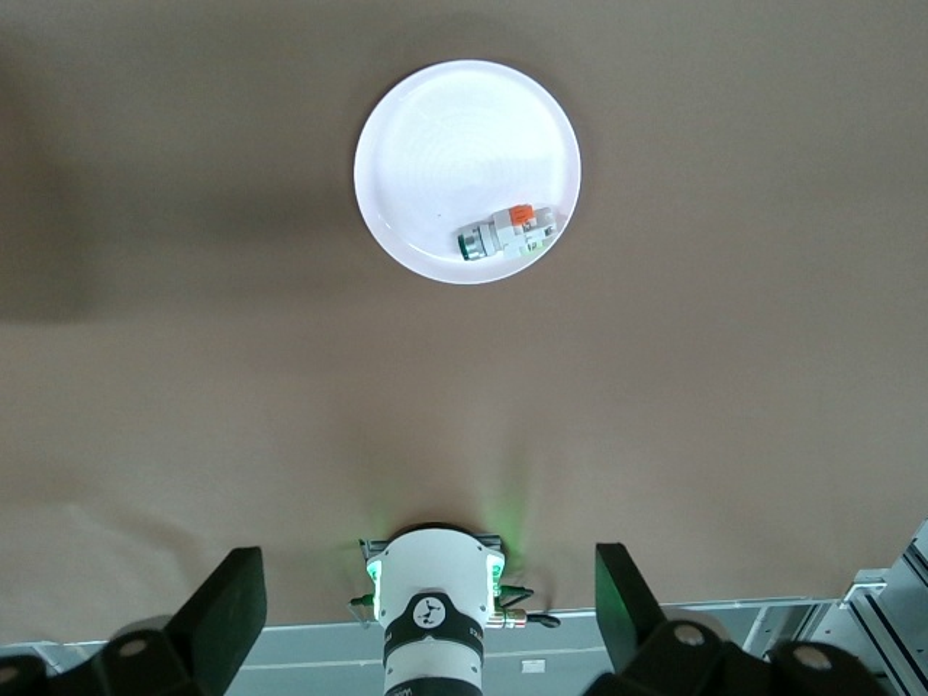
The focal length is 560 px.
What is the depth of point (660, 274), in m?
0.536
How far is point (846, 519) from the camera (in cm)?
76.3
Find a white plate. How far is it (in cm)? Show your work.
Location: (469, 141)
Endpoints: (354, 172), (580, 172)
Size in pixels = 580 - 354 = 226 px
True size: about 18.6 cm
Depth = focal length * true size / size in pixels = 560 * 18.6 / 226 = 46.1 cm
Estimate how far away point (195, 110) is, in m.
0.439
